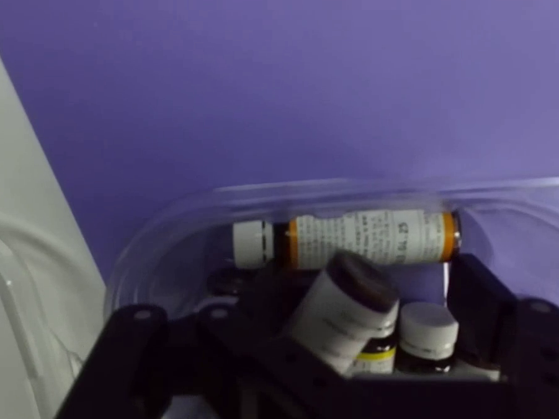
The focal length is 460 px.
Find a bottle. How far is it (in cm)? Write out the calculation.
Location: (427, 323)
Opposite edges: (399, 336), (455, 340)
Apparent span = √((455 − 399)² + (340 − 336)²) = 56 px
Real span ≈ 2.0 cm
Depth = focal length × real span / apparent span = 460 × 2.0 / 56 = 16.4 cm
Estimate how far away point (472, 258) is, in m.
0.155
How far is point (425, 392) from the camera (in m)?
0.092
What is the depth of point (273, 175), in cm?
16.9
